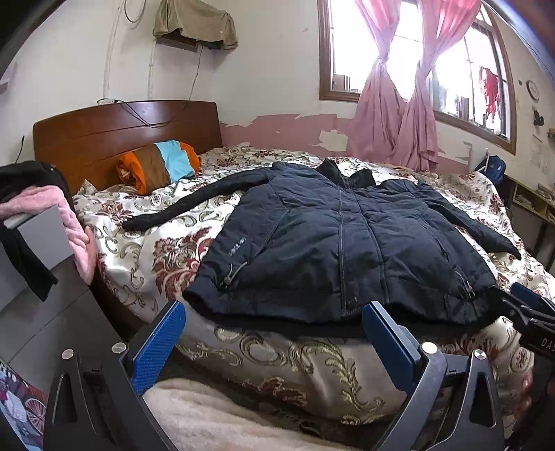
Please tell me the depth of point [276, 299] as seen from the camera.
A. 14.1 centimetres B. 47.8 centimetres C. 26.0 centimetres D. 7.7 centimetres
C.
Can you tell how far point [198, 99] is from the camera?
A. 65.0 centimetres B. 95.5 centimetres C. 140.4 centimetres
C.
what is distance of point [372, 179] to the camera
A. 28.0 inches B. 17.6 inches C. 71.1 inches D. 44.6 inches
A.
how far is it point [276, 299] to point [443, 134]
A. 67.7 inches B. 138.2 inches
A.
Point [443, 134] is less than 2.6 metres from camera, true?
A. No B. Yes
B.
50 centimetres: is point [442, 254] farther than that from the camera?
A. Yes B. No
B.
